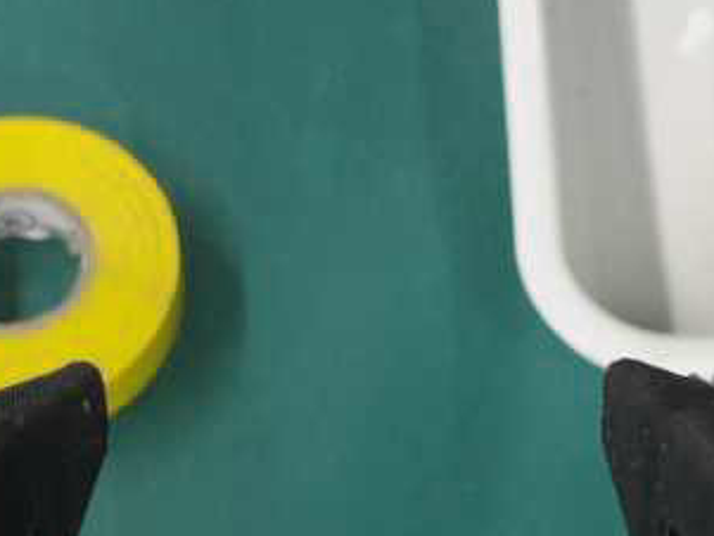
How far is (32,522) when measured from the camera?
0.13 metres

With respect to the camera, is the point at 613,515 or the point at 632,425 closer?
the point at 632,425

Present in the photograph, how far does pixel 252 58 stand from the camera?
1.255ft

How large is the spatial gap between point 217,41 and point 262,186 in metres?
0.04

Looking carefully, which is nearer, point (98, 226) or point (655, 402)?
point (655, 402)

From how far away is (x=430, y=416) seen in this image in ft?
1.12

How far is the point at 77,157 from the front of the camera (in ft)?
1.14

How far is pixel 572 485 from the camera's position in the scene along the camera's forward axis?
0.34m

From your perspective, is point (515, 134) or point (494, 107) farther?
point (494, 107)

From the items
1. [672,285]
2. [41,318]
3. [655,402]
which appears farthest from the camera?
[672,285]

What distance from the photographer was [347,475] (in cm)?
33.6

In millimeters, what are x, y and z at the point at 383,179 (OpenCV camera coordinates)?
(6, -21, 369)

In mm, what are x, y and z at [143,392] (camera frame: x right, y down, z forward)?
(-47, 28, 342)

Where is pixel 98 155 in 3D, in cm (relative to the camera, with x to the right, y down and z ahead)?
(-5.8, -2.5, 34.7)

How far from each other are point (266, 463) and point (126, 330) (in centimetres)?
4.2

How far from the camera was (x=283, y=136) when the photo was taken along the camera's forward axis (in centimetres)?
37.3

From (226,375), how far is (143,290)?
1.12 inches

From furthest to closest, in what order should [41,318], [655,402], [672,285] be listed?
[672,285]
[41,318]
[655,402]

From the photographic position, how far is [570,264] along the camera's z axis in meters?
0.33

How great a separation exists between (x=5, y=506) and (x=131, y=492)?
0.21 metres

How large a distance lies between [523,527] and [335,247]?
0.08m

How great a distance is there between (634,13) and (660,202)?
5.4 centimetres

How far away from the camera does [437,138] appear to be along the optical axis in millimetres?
375
